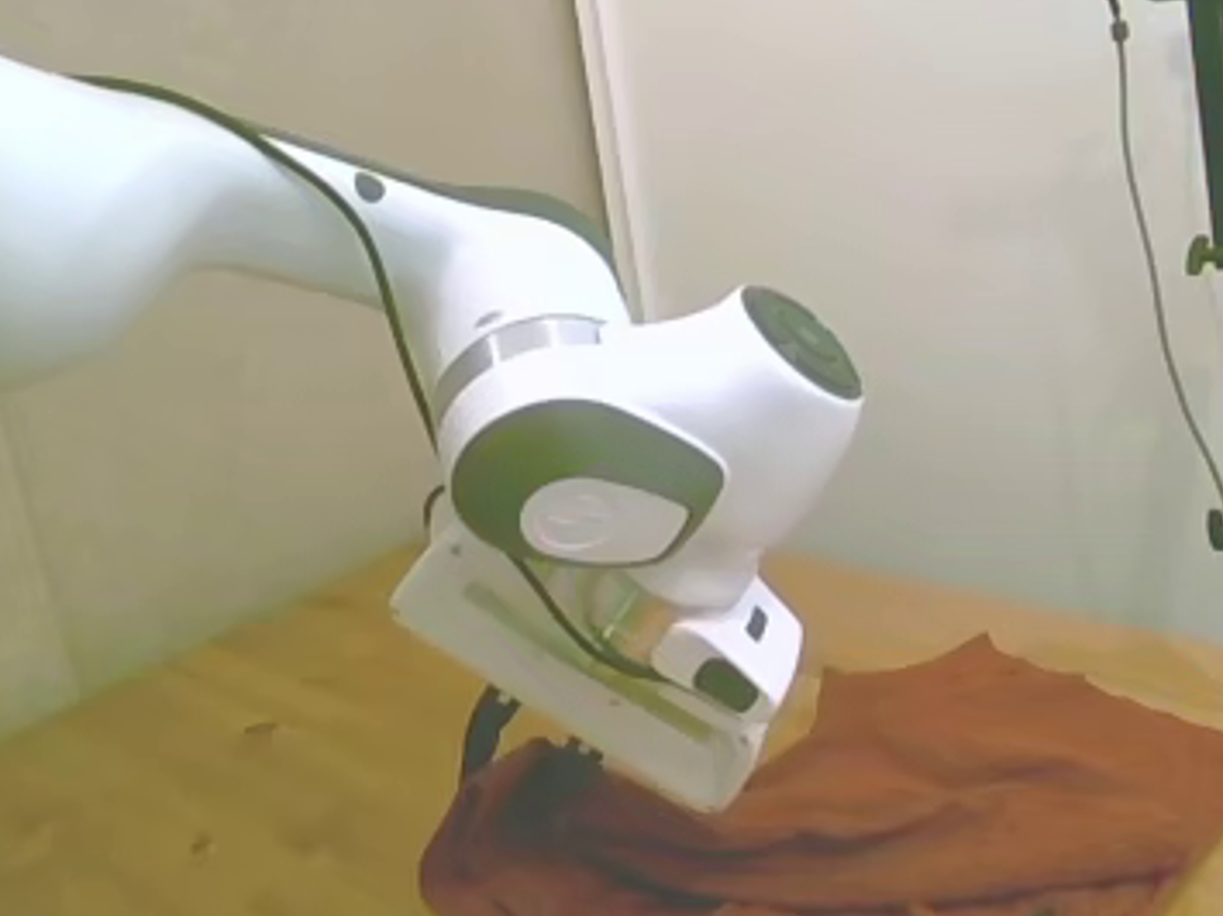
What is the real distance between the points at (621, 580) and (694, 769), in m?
0.128
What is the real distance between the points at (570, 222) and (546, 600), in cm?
18.3
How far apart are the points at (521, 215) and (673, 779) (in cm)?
29.2
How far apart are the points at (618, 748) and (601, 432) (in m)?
0.230
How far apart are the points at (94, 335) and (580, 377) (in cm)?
17.4
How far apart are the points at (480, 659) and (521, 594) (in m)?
0.049
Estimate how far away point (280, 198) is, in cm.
53.9
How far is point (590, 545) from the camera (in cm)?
54.8
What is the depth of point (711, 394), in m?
0.549
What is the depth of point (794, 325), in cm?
57.6
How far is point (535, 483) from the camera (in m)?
0.522
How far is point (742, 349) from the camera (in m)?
0.554
